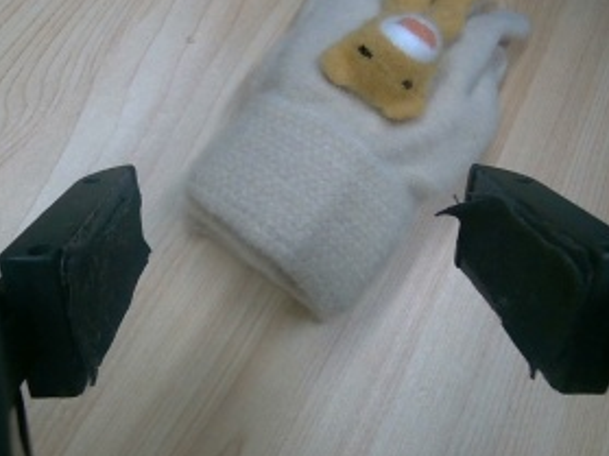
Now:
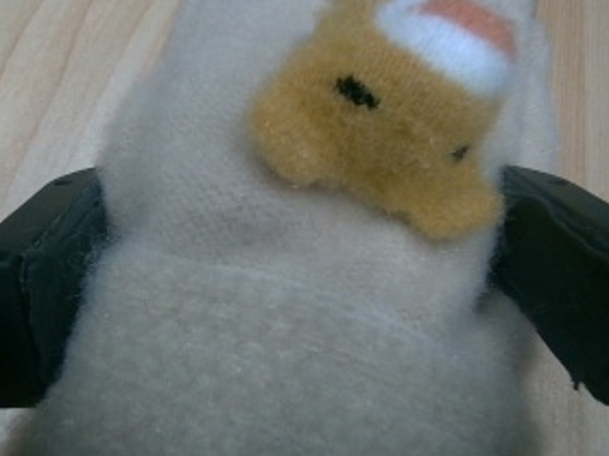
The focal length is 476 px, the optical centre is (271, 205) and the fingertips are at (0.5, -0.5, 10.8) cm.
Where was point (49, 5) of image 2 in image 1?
out of view
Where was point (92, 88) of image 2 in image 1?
[249, 34]
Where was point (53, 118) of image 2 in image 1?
[227, 46]
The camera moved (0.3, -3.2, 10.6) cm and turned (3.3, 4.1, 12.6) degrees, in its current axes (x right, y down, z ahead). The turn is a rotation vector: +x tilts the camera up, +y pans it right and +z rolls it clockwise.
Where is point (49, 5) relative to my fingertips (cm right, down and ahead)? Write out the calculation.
Same point in image 1: out of view, so can't triangulate
Depth by eye ≈ 13.5 cm
Right of the camera = (x - centre x) × depth / focal length = (49 - 271) × 13.5 / 476 = -6.3 cm
Down from the camera = (y - centre y) × depth / focal length = (5 - 205) × 13.5 / 476 = -5.7 cm
From the fingertips = (right, down, depth) - fingertips = (-6.3, -5.7, 13.5) - (0.5, -0.5, 10.8) = (-6.8, -5.2, 2.7) cm
Is that point where the fingertips would close? no
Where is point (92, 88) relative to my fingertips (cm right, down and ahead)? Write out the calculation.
Same point in image 1: (249, 34)
Lens distortion: small
With the camera's turn undone = (249, 34) rotated by (-3.3, -4.1, -12.6) degrees = (182, 75)
Shift in x = 182 - 92 = 90 px
Pixels from centre = 182 - 271 = -89 px
Depth = (focal length × move right - pixels from centre × move ahead) / shift = (476 × 0.3 - (-89) × 10.6) / 90 = (142.8 - (-943.4)) / 90 = 1086.2 / 90 = 12.1 cm
Right of the camera = (x - centre x) × depth / focal length = (92 - 271) × 12.1 / 476 = -4.6 cm
Down from the camera = (y - centre y) × depth / focal length = (88 - 205) × 12.1 / 476 = -3.0 cm
From the fingertips = (right, down, depth) - fingertips = (-4.6, -3.0, 12.1) - (0.5, -0.5, 10.8) = (-5.1, -2.5, 1.3) cm
Is that point where the fingertips would close? no
